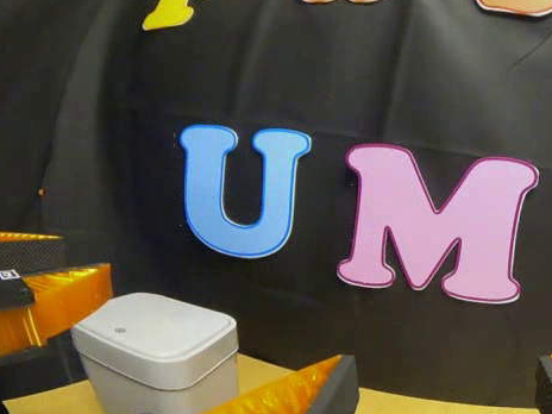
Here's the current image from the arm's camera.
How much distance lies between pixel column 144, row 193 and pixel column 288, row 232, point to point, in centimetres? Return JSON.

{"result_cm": 44}

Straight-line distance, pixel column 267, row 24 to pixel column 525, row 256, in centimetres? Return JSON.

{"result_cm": 81}

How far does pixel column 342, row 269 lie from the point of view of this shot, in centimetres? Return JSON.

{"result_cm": 77}

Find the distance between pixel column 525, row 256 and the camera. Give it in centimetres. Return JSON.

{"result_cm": 59}

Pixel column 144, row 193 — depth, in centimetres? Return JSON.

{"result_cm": 99}

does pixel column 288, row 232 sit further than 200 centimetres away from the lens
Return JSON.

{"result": false}

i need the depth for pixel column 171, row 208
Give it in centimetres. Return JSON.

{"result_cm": 95}

